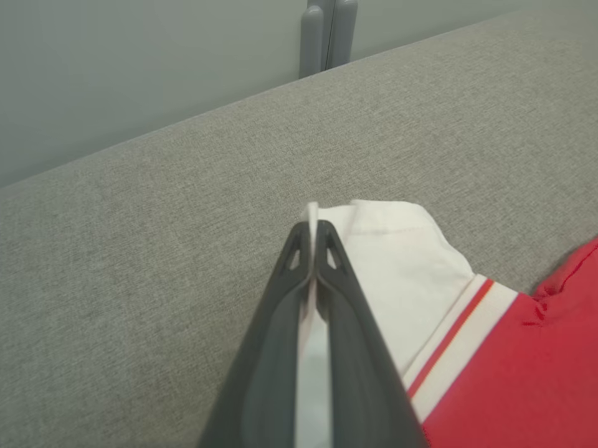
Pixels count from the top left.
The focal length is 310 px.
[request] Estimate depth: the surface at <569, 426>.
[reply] I'd say 0.127 m.
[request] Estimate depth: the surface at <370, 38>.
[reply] I'd say 0.577 m.
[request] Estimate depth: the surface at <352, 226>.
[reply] I'd say 0.160 m.
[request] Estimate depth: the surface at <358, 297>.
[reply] I'd say 0.074 m.
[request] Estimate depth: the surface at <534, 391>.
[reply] I'd say 0.132 m.
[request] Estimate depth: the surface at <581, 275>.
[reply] I'd say 0.150 m.
